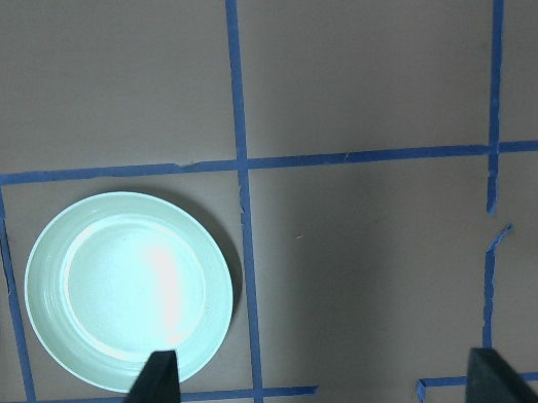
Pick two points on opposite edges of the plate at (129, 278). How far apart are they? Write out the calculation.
True size ≈ 19.7 cm
Opposite edges: (27, 308), (228, 271)
Size in the image = √((228 - 27)² + (308 - 271)²) = 204 px
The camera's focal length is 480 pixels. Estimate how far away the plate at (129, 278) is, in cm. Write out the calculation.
Depth = focal length × true size / size in the image = 480 × 19.7 / 204 = 46.4 cm
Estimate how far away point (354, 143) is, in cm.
45.4
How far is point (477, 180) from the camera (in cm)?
46.2
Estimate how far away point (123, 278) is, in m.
0.475
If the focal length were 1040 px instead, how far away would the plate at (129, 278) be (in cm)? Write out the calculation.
Depth = focal length × true size / size in the image = 1040 × 19.7 / 204 = 100.4 cm
